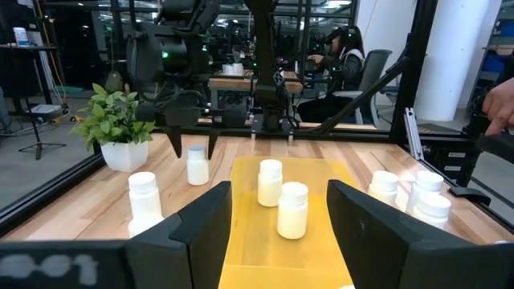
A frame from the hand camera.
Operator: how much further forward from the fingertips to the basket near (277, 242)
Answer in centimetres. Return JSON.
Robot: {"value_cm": 19.1}
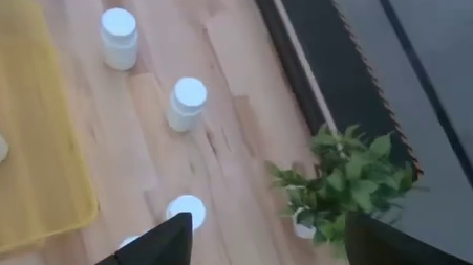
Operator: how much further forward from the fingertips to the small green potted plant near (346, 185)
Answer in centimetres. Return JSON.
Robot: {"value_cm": 20.5}
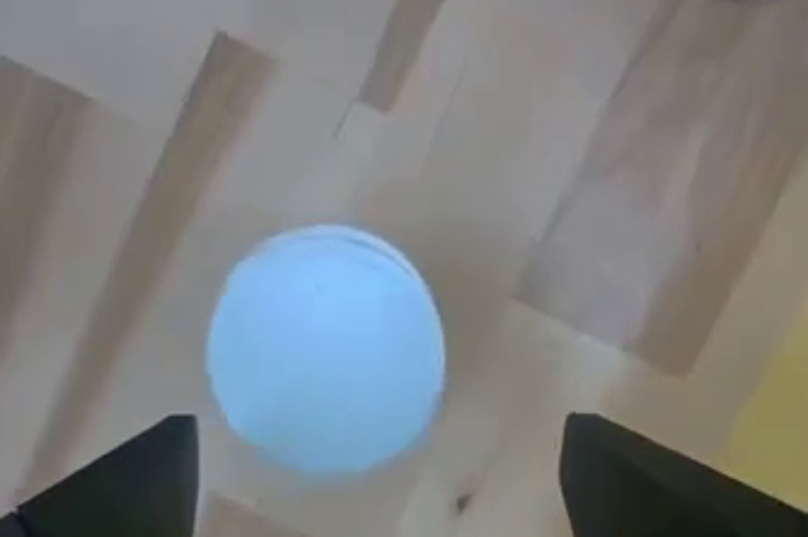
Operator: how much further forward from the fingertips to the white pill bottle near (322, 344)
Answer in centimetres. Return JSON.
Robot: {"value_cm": 1.2}
